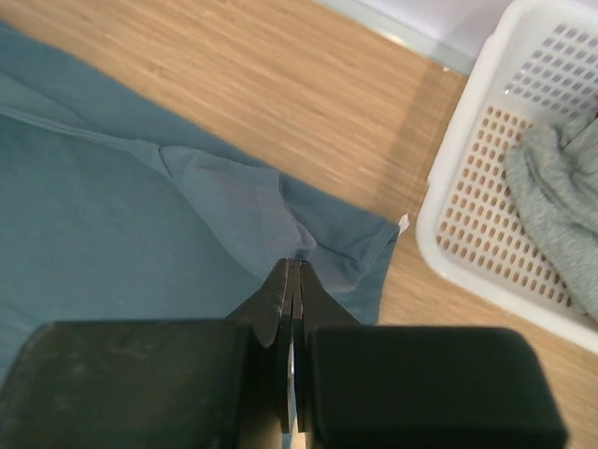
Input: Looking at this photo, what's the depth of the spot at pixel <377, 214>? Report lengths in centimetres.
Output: 37.6 centimeters
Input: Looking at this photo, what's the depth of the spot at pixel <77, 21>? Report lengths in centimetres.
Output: 40.4 centimeters
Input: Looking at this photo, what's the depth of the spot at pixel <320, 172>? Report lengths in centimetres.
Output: 38.2 centimeters
